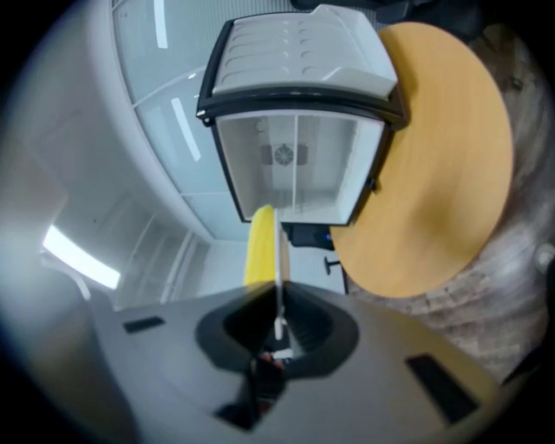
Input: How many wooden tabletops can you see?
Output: There is one wooden tabletop in view.
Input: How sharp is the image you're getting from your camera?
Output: Somewhat soft and blurry.
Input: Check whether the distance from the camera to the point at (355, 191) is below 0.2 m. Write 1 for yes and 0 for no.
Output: 0
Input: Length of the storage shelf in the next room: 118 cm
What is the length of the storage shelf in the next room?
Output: 118 cm
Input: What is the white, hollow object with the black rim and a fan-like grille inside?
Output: It looks like an open portable cooler with its lid raised.
